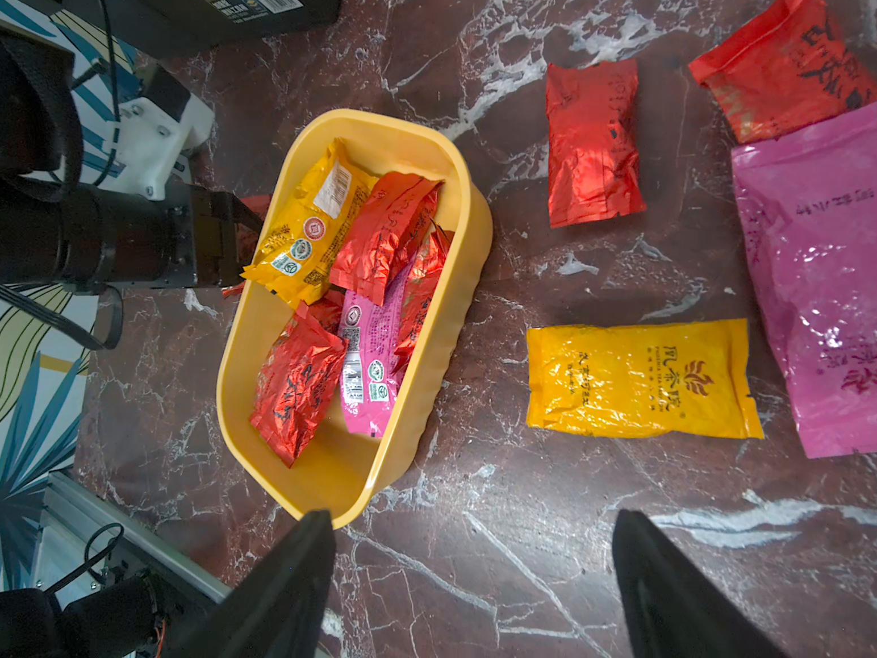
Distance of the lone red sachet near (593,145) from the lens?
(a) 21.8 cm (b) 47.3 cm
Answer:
(a) 21.8 cm
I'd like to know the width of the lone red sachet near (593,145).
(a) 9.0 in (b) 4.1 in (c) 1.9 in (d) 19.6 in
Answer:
(c) 1.9 in
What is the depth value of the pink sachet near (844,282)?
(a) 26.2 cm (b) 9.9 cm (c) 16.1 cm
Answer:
(c) 16.1 cm
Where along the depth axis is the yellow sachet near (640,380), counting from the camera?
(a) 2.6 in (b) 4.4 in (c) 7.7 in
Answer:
(c) 7.7 in
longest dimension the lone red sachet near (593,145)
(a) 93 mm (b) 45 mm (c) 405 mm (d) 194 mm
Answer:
(a) 93 mm
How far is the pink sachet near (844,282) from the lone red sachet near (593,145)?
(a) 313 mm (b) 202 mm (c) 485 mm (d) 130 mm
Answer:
(d) 130 mm
